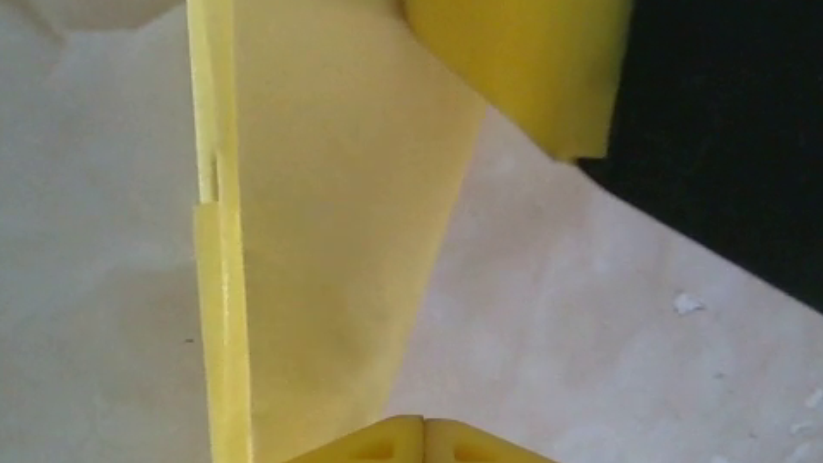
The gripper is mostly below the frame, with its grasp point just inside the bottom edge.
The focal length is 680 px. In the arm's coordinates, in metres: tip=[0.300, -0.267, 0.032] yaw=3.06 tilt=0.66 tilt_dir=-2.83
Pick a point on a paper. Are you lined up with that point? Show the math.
Paper: pixel (310, 183)
Going straight down, the gripper lands at: (362, 403)
Offset right in the picture ≈ -0.008 m
Offset up in the picture ≈ 0.036 m
Picture right, in the arm's axes = (cos(yaw), sin(yaw)) = (cos(3.06), sin(3.06)) = (-0.997, 0.082)
Picture up, in the arm's axes = (-sin(yaw), cos(yaw)) = (-0.082, -0.997)
Move = offset right · picture right + offset up · picture up = -0.008 · (-0.997, 0.082) + 0.036 · (-0.082, -0.997) = (0.005, -0.037) m
Goal = tip + move = (0.300, -0.267) + (0.005, -0.037) = (0.305, -0.304) m
Length of the move = √(0.005² + (-0.037)²) = 0.037 m
Lined up (within 0.02 m)? 0.037 ≥ 0.02, so no
